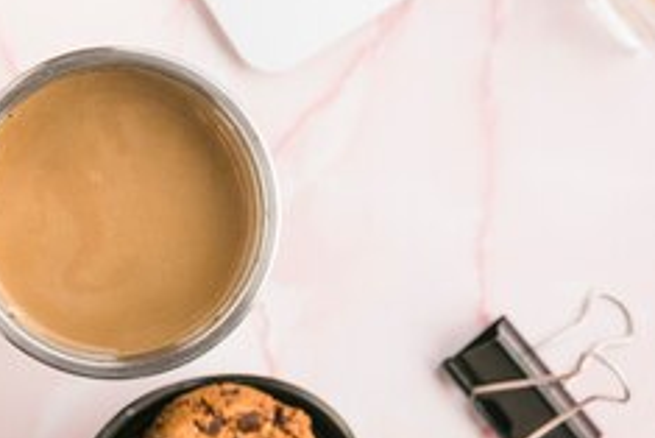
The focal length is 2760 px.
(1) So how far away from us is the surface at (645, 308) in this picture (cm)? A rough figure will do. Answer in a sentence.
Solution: The depth of the surface at (645, 308) is 90 cm.
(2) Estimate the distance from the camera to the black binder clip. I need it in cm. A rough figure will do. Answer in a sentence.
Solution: The depth of the black binder clip is 88 cm.
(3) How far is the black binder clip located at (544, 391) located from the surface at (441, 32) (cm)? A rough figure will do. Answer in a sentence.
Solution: The direct distance between the black binder clip located at (544, 391) and the surface at (441, 32) works out to 12 cm.
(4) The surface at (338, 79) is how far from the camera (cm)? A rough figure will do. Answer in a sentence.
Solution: The surface at (338, 79) has a depth from the camera of 89 cm.
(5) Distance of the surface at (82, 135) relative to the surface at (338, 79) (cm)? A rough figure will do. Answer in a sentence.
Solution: The straight-line distance between the surface at (338, 79) and the surface at (82, 135) is 10 cm.
